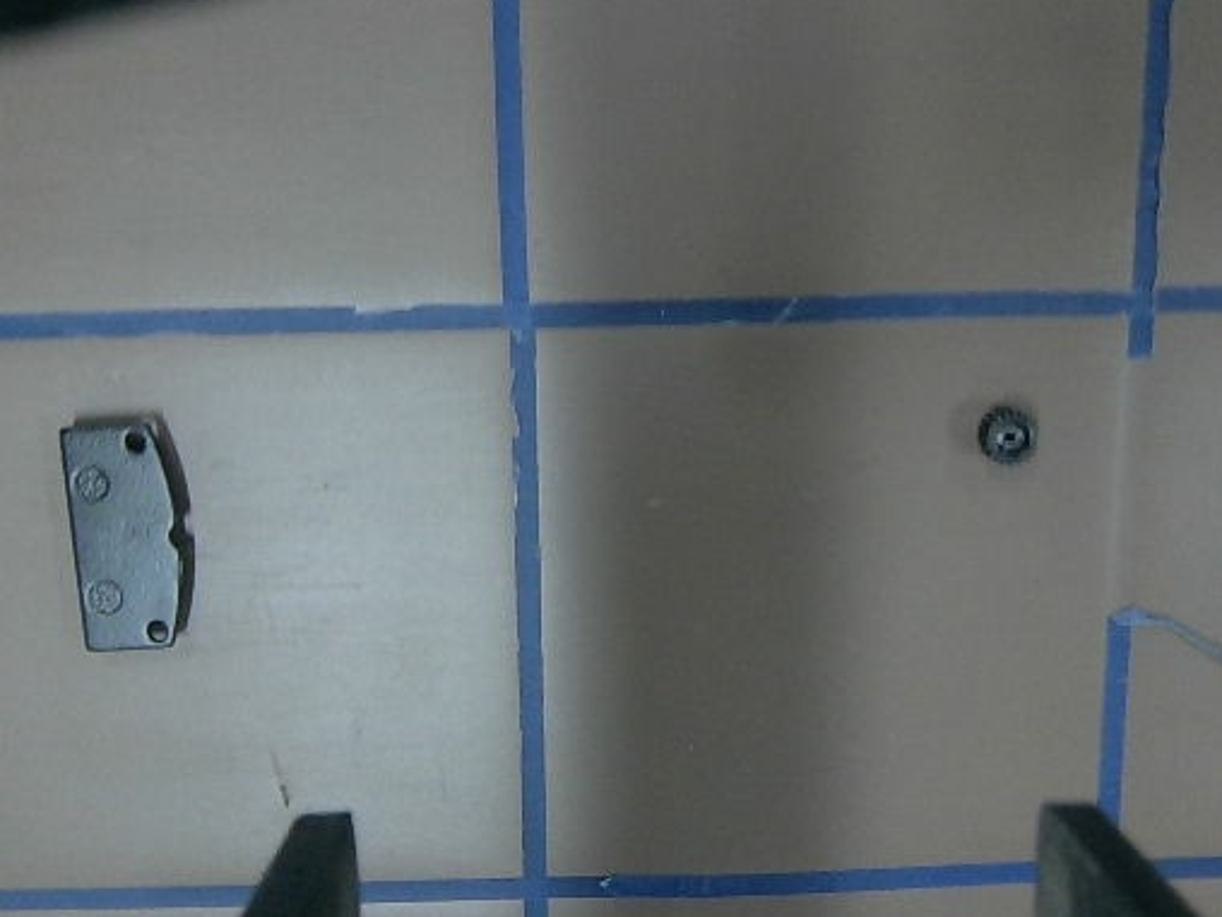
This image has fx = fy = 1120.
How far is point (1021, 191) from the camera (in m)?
0.428
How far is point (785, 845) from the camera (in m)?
0.472
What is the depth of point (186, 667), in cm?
45.4
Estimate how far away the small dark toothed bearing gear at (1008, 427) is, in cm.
45.2
